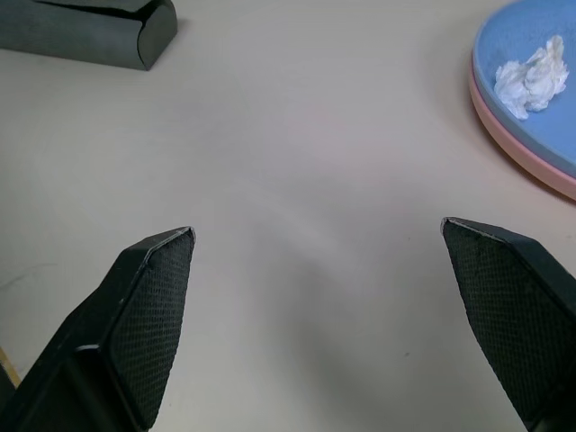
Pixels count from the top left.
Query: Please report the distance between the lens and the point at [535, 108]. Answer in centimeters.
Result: 21.1
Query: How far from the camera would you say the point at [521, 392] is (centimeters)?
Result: 6.7
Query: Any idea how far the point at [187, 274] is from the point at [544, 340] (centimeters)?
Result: 8.0
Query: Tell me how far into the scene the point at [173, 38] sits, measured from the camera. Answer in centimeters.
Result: 30.2
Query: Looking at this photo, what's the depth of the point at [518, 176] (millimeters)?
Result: 208
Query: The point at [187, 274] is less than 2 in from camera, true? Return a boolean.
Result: false
